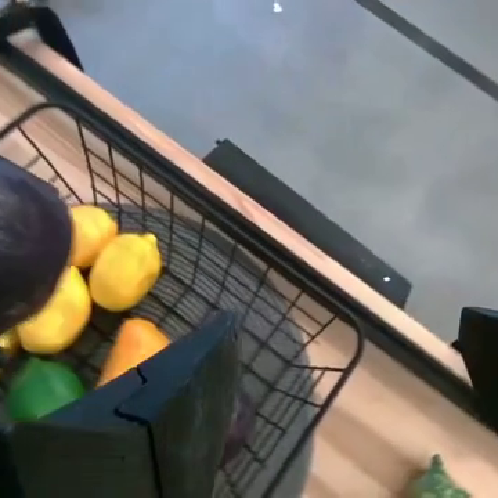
How far in front of the end effector tip, along its axis, is the yellow toy lemon at 126,269? Answer in centimetres. No need to be exact. Say it as you would aloud.

twenty-four centimetres

What direction, left or right, puts the gripper in line with the yellow toy lemon at 126,269?

left

